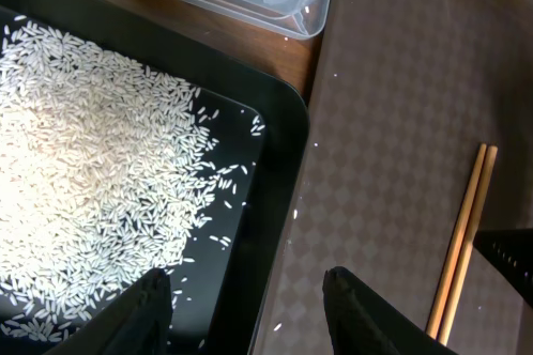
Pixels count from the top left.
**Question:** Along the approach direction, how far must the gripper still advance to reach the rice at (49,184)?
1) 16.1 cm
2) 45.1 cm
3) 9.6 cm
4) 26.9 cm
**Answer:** 3

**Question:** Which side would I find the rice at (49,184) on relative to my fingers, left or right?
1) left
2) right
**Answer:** 1

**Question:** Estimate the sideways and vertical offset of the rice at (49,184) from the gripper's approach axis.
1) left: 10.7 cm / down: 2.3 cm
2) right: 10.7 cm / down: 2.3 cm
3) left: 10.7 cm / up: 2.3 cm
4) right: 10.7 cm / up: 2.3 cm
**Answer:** 1

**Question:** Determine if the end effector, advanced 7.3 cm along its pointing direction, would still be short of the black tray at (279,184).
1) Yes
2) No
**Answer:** 1

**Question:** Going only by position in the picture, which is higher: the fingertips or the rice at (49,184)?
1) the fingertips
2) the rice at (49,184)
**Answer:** 2

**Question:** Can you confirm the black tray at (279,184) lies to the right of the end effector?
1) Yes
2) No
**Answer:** 1

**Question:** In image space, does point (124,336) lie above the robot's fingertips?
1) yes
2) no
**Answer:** 2

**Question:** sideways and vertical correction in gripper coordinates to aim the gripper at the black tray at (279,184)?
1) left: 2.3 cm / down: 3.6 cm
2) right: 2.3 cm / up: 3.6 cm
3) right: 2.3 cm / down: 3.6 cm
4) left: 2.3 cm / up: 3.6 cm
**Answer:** 3

